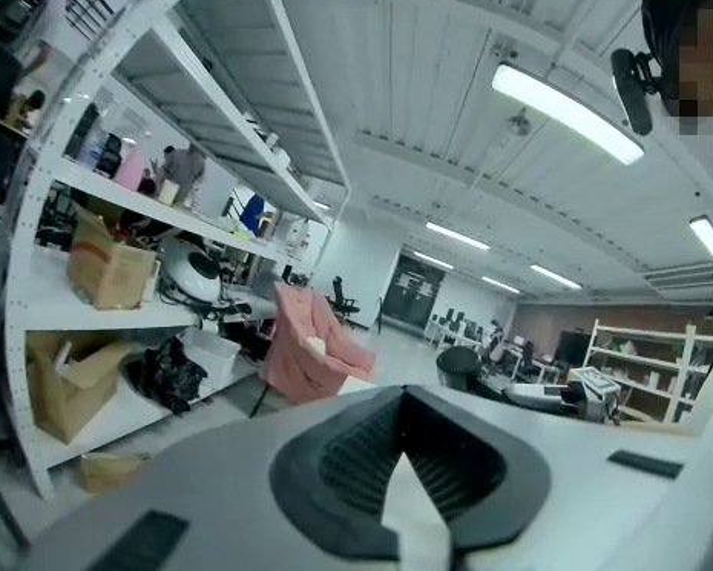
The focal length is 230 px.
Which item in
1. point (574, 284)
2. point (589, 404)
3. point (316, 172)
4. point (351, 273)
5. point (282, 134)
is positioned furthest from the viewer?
point (351, 273)

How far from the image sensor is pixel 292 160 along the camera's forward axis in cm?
192.2

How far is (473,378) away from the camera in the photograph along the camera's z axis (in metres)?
0.30

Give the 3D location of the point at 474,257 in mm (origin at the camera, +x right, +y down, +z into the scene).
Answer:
(2523, -606, 4485)

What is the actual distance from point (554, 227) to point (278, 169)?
320.2 cm

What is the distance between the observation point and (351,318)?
5353 mm

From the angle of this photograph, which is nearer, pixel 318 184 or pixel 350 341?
pixel 350 341

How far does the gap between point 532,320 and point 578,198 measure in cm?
380.2

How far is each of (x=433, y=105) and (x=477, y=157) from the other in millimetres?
802

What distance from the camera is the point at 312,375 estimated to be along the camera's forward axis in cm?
120.7

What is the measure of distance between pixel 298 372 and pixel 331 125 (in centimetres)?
241.0

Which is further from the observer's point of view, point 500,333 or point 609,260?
point 500,333

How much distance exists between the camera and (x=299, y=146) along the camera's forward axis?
5.226ft

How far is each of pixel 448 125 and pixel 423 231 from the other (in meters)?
3.03

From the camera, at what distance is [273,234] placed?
2.17 m

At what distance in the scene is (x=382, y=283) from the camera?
5158 mm

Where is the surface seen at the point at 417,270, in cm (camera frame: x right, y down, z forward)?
(137.1, -32.7, 502.5)

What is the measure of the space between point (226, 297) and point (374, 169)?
3.10 metres

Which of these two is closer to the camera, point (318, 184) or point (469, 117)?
point (469, 117)

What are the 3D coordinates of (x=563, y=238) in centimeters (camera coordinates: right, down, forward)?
(315.3, -70.6, 262.0)

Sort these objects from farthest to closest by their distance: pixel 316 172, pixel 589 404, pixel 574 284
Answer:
1. pixel 574 284
2. pixel 316 172
3. pixel 589 404

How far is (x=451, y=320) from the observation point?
15.612 feet

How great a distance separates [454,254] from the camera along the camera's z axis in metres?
4.62
